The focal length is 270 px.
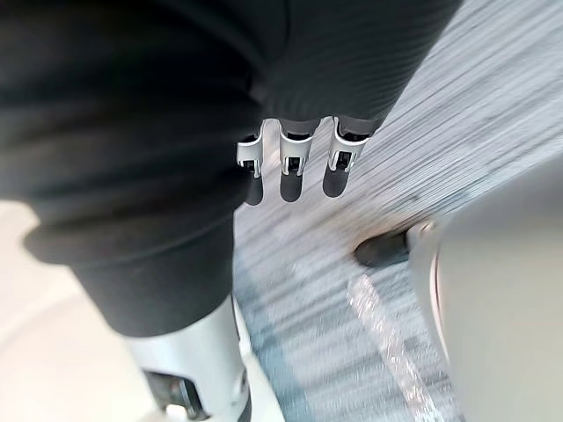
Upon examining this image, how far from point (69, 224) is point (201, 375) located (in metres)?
0.051

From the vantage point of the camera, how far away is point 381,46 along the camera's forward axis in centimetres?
6.3

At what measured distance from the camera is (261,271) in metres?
0.630

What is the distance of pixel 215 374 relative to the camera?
0.075 meters

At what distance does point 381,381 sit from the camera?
0.512 meters

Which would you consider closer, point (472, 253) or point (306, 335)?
point (472, 253)

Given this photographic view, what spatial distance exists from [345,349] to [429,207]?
32.7cm

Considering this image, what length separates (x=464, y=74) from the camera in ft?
1.607

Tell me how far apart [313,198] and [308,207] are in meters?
0.024

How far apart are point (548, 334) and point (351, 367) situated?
0.473m

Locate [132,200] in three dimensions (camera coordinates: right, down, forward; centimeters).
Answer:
(-3.0, -0.5, 5.4)

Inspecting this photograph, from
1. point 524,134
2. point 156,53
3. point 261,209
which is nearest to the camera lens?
point 156,53

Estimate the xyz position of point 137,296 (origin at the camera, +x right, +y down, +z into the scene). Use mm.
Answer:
(-33, 18, 63)

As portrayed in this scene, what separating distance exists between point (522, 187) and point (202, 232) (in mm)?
192

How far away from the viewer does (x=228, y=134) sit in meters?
0.060

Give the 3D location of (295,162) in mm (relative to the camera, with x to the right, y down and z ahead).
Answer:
(12, -37, 164)

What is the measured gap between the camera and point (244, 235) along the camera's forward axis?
65.8 cm

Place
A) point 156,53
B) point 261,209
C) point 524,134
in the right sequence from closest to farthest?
point 156,53
point 524,134
point 261,209

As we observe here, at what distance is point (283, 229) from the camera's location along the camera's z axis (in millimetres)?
614

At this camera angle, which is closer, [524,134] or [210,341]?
[210,341]

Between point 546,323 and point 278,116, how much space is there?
163 millimetres

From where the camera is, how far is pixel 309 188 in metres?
0.594
